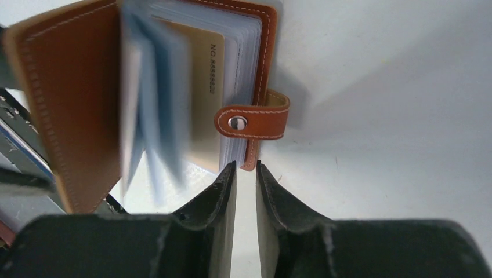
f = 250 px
For alignment with the card holder seen at <62, 44>, what lateral step should the arm take? Measure in meters.
=> left by 0.064 meters
Give the along-axis distance from the fingertip plane to the strap seen at <261, 120>. Measure in meters.
=> 0.006 meters
does the gripper's pointing line pass within 0.01 meters of the strap seen at <261, 120>
=> no
